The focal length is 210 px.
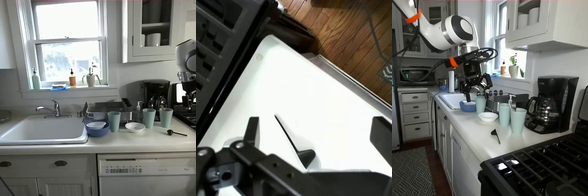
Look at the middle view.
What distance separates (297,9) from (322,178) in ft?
4.072

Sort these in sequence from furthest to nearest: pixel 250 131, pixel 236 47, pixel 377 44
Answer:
pixel 377 44
pixel 236 47
pixel 250 131

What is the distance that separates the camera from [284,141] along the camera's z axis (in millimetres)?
397

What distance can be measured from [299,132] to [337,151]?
0.247 feet

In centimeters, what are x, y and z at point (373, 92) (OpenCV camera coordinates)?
(45.3, -3.1, 122.9)

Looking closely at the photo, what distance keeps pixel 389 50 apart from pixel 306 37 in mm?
517

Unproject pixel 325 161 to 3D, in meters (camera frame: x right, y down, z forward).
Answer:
(0.057, 0.118, 0.389)

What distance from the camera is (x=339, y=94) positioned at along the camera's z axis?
1.174ft

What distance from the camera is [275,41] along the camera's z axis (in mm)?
369

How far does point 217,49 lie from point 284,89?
14.6 cm

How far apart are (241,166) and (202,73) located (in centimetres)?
34.1

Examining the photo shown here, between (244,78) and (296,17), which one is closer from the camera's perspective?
(244,78)

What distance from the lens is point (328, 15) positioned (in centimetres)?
118.3

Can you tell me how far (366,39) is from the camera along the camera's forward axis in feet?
3.855

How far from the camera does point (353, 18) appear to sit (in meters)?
1.162

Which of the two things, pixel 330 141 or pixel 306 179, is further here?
pixel 330 141

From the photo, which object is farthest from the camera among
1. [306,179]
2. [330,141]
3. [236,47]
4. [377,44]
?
[377,44]

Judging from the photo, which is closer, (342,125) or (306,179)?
(306,179)

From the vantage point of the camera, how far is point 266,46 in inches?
14.46

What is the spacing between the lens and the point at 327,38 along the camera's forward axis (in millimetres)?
1212

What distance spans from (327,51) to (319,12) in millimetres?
217

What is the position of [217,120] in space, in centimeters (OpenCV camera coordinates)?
(-15.9, 4.7, 41.9)

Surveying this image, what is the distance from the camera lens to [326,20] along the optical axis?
1190mm
